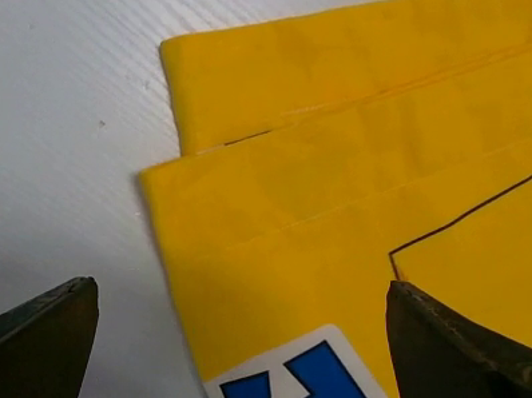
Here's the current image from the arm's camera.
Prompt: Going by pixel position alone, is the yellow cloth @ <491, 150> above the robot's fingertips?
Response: Yes.

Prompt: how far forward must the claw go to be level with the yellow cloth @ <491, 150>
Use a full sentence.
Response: Depth-wise, along the approach, the yellow cloth @ <491, 150> lies in front of the fingers by 0.122 m.

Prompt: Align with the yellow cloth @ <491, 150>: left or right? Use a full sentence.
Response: Compared with the jaws, the yellow cloth @ <491, 150> is off to the right.

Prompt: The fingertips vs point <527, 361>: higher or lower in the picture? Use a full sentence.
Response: The fingertips are higher in the picture.

